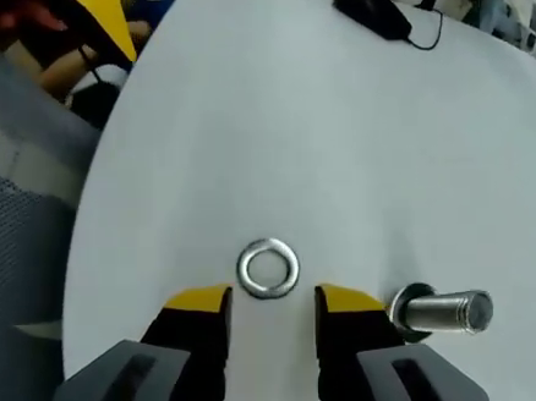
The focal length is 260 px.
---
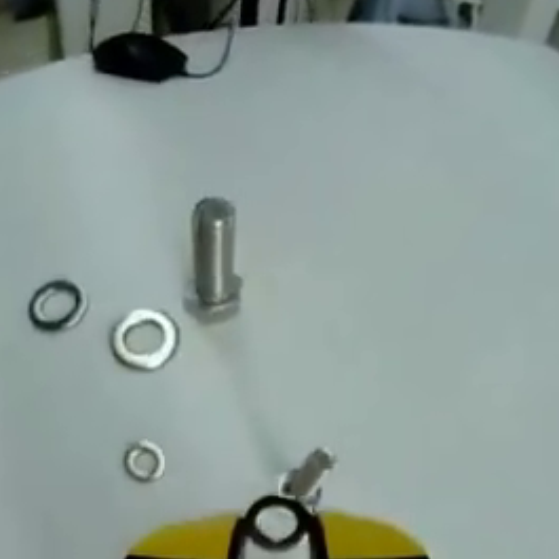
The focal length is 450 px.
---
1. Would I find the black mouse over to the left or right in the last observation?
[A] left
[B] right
[A]
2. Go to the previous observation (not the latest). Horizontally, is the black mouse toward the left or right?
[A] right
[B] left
[A]
